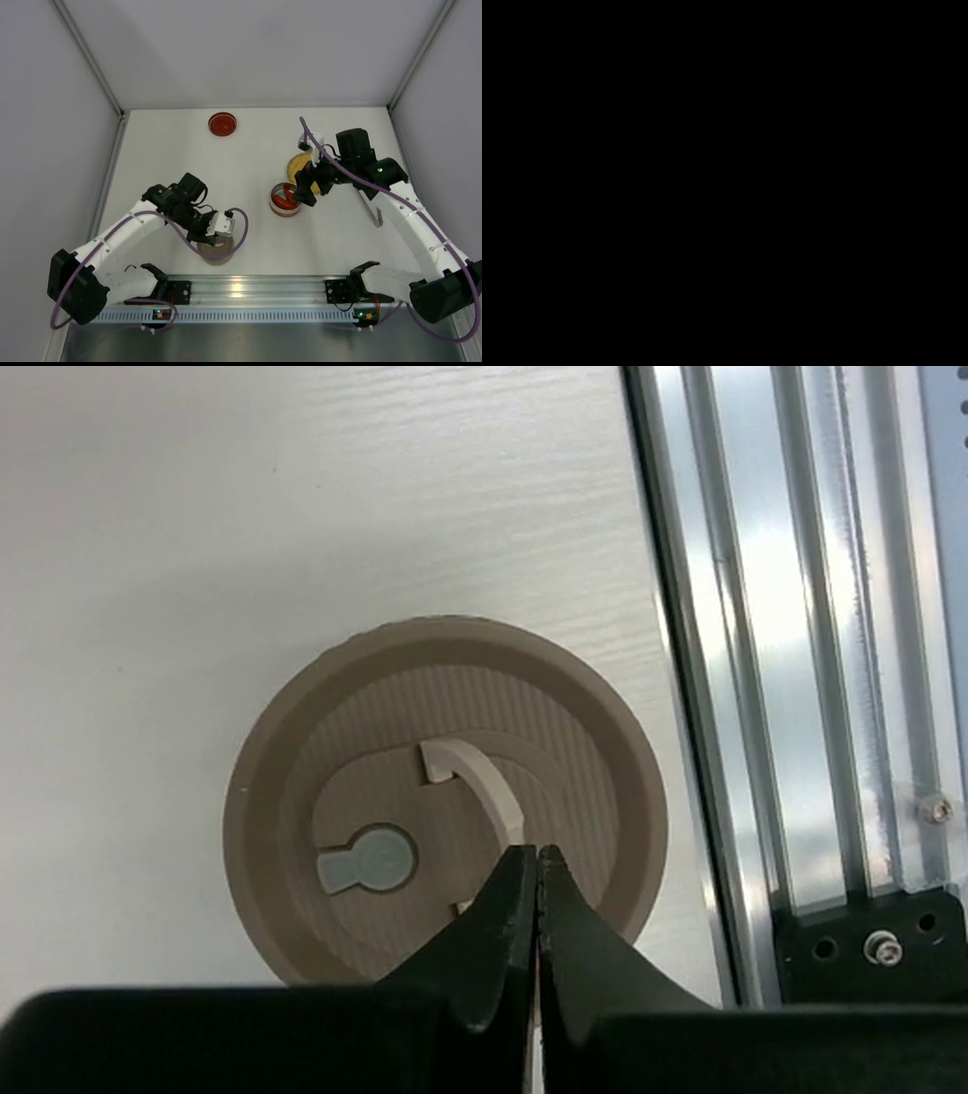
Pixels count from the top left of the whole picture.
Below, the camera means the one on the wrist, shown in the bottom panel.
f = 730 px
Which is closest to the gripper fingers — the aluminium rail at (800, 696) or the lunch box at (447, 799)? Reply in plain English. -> the lunch box
